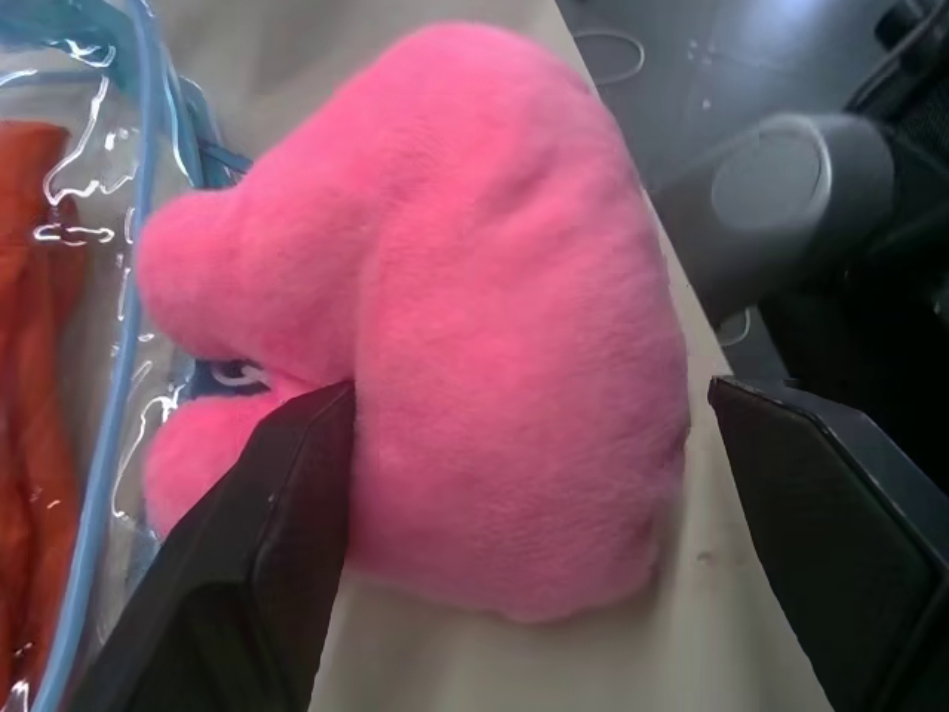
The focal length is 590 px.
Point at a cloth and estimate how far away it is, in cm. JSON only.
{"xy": [452, 255], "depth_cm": 8.6}
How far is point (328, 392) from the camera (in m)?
0.089
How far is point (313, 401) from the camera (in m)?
0.084
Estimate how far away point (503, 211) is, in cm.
8.4
